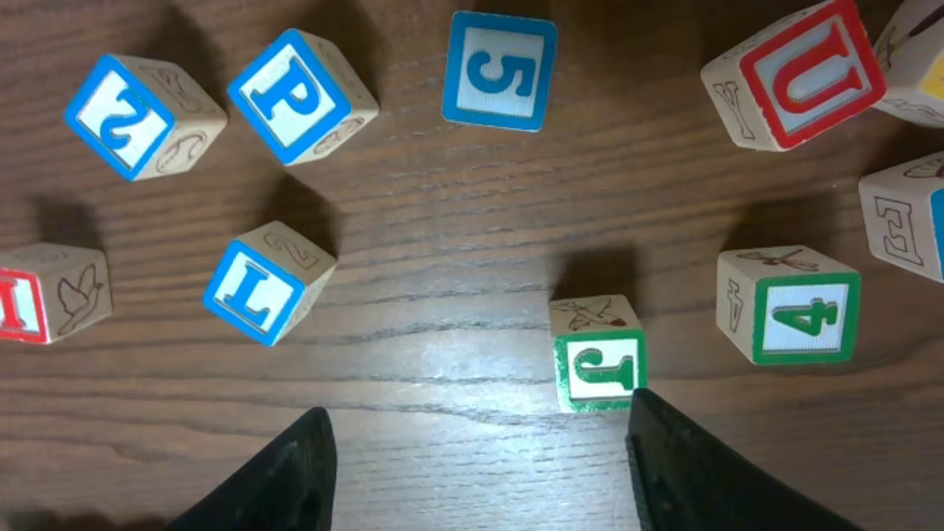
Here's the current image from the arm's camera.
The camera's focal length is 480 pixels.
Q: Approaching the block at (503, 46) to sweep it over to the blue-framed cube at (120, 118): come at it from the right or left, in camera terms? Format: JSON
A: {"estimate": "right"}
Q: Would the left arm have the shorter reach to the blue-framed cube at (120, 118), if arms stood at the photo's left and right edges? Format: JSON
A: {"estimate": "yes"}
